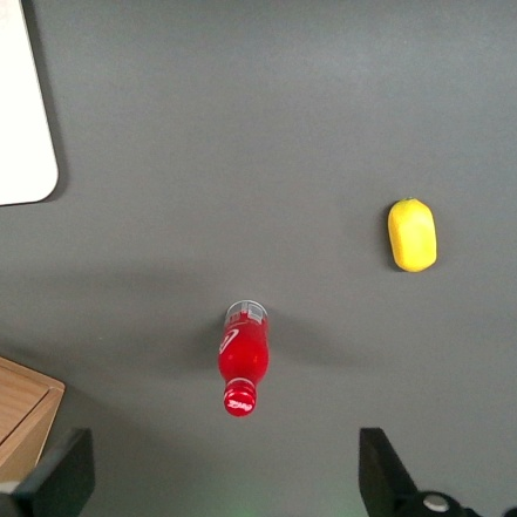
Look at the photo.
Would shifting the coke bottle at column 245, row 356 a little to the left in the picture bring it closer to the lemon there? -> no
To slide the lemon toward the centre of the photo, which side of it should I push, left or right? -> right
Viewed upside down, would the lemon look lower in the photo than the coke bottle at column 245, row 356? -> yes
